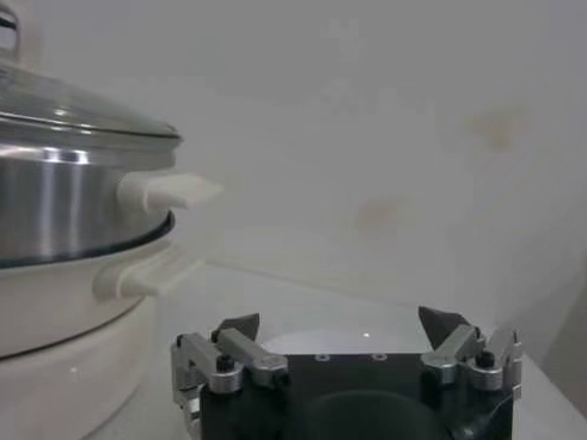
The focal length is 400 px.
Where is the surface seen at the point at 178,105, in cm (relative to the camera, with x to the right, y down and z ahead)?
(-18.4, -18.4, 65.4)

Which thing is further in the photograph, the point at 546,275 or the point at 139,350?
the point at 546,275

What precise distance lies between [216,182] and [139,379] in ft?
1.221

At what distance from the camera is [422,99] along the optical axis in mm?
606

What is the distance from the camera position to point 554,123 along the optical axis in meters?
0.592

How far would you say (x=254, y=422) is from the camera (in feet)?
0.425

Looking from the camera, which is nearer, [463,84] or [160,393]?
[160,393]

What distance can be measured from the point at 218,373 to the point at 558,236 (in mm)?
677

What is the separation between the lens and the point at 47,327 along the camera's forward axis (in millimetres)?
243

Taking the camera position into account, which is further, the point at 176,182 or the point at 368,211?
the point at 368,211

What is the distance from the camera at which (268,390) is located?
147mm

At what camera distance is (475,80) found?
591 millimetres

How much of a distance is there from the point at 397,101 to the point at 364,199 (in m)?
0.163

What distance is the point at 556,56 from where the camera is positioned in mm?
572

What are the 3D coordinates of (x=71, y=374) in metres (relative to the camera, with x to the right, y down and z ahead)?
(-0.144, 0.101, 0.264)

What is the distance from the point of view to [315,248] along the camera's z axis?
67.3 cm

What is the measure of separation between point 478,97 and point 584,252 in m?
0.323
